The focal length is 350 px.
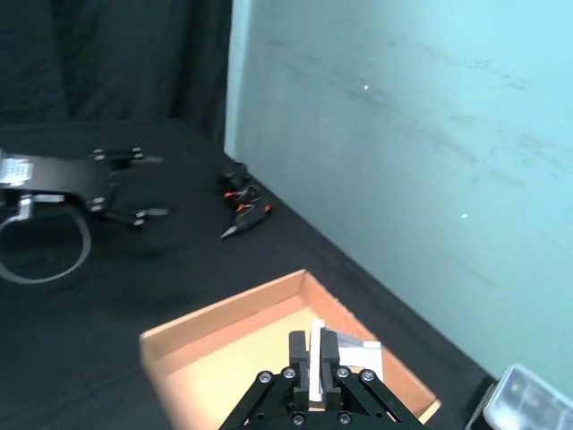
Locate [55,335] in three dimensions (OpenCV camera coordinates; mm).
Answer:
(-220, 115, 334)

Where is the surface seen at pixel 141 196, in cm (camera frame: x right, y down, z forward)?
(-22.6, -3.0, 55.2)

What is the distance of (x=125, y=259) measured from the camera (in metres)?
0.435

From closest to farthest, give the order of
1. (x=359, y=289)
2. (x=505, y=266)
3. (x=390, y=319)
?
(x=390, y=319) < (x=359, y=289) < (x=505, y=266)

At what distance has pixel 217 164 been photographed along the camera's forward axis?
695mm

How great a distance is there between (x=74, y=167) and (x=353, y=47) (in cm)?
65.2

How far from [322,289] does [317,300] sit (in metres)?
0.019

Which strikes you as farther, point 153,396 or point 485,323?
point 485,323

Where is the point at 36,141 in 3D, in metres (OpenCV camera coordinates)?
(-0.454, -0.134, 0.635)

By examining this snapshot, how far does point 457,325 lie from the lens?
72.8 cm

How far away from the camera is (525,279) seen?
2.007 feet

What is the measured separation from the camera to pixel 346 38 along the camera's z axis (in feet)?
2.612

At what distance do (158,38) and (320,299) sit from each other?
0.772 metres

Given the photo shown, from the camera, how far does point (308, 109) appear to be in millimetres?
932

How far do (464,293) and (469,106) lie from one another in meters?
0.361

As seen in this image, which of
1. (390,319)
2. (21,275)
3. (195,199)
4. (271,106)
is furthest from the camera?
(271,106)

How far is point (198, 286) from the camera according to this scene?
429 millimetres

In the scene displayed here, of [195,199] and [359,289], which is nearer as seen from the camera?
[359,289]

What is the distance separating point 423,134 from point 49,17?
78.7 centimetres

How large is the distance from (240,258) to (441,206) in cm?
43.7

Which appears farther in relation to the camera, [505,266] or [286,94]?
[286,94]

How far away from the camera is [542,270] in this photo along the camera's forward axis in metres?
0.588

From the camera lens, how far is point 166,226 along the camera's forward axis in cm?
50.7
